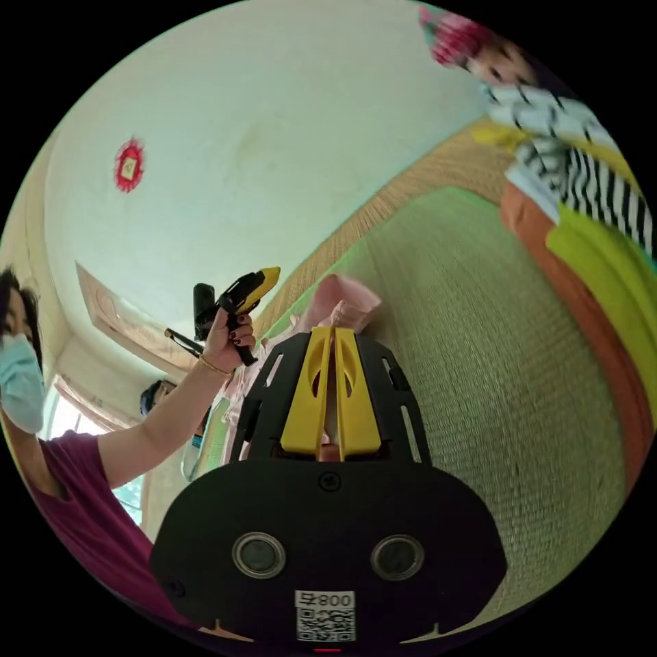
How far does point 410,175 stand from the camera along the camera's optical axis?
470 mm

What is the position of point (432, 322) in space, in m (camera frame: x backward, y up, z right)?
(-0.197, 0.013, 0.114)

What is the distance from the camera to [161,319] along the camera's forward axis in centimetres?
124.3

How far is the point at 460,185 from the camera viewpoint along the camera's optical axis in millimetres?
256

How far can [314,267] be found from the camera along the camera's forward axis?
27.35 inches

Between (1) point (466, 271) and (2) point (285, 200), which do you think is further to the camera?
(2) point (285, 200)

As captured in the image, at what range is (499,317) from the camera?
5.31 inches

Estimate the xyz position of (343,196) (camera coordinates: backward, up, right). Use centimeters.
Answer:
(-65.6, 55.1, 5.0)

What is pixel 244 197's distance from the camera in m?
0.64

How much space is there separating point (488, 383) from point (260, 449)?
16.7 centimetres

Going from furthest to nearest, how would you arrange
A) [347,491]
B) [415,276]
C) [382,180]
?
1. [382,180]
2. [415,276]
3. [347,491]

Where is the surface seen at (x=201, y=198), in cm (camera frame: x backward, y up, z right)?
(-61.0, 60.1, -57.4)

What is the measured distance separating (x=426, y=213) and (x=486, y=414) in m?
0.35

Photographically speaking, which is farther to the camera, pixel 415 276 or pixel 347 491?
pixel 415 276

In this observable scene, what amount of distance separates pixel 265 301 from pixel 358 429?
1.10 m

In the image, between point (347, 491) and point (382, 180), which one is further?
point (382, 180)

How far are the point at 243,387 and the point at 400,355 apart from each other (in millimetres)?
646

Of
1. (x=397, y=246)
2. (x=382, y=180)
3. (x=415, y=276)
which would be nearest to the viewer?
(x=415, y=276)

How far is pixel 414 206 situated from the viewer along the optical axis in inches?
13.85

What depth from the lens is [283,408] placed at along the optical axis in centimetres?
7.0

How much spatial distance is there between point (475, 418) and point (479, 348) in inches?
2.42

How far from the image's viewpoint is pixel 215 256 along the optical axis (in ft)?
2.80

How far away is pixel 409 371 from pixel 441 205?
1.040ft
